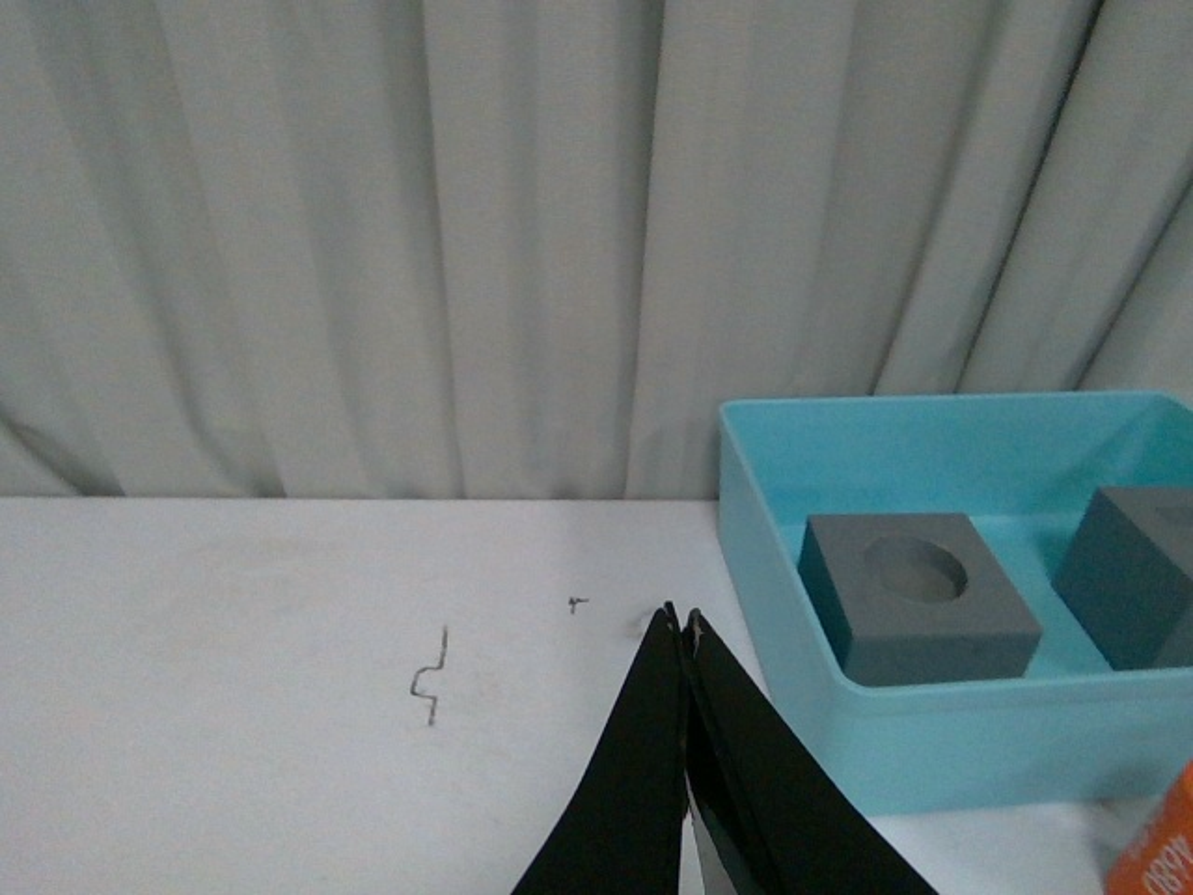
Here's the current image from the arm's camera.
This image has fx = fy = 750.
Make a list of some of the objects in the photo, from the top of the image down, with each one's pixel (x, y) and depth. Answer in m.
1. gray curtain: [450, 248], 0.434 m
2. gray foam block: [1126, 573], 0.416 m
3. gray foam block: [914, 597], 0.381 m

